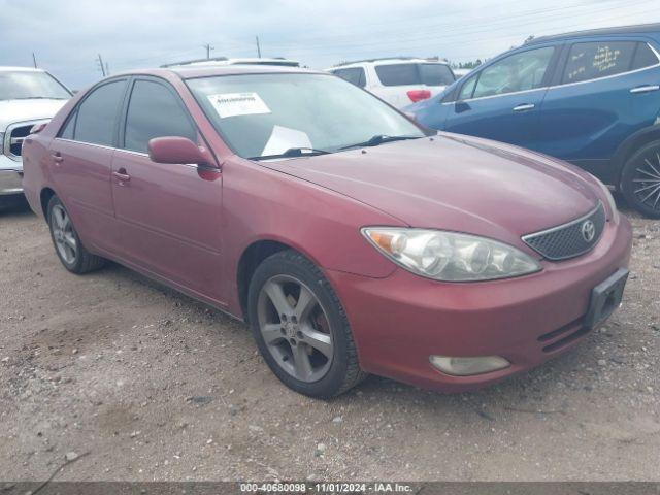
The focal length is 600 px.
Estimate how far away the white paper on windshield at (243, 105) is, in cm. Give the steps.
Edge pixels: (207, 97), (271, 111)
True size ≈ 36.3 cm
Size in the image = sqrt((271 - 207)^2 + (111 - 97)^2) = 66 px
Depth = focal length * true size / size in the image = 600 * 36.3 / 66 = 330.0 cm
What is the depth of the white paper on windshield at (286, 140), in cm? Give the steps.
Edge pixels: (262, 151), (312, 145)
True size ≈ 27.1 cm
Size in the image = sqrt((312 - 262)^2 + (151 - 145)^2) = 50 px
Depth = focal length * true size / size in the image = 600 * 27.1 / 50 = 325.2 cm
